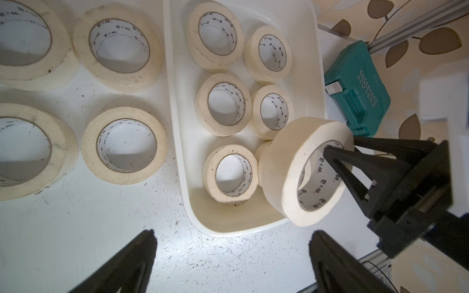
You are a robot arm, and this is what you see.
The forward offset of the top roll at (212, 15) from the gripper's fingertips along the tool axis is 33 centimetres.
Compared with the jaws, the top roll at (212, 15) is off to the left.
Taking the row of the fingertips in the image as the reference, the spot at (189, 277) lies below it.
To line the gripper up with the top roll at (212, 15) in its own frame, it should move 4 centimetres to the left and 16 centimetres up.
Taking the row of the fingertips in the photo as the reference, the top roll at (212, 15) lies above it.
